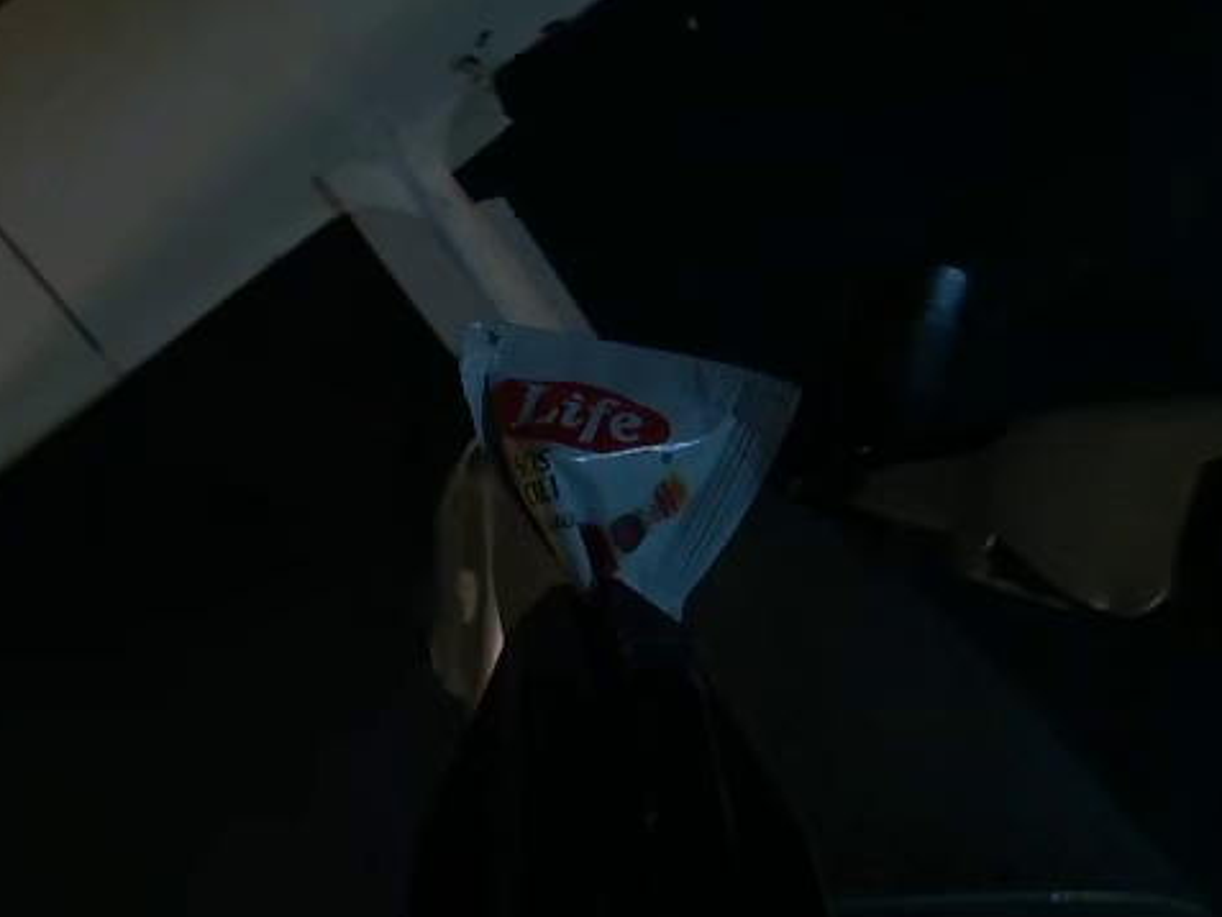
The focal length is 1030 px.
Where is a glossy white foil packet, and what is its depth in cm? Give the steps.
Pixel: (618, 467)
Opposite edges: (468, 408), (749, 506)
Size in pixels = sqrt((749 - 468)^2 + (506 - 408)^2) = 298 px
Real size ≈ 3.6 cm
Depth = focal length * real size / size in pixels = 1030 * 3.6 / 298 = 12.4 cm
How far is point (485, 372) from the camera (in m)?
0.12
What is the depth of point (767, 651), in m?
0.14
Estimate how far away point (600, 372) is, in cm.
12.6
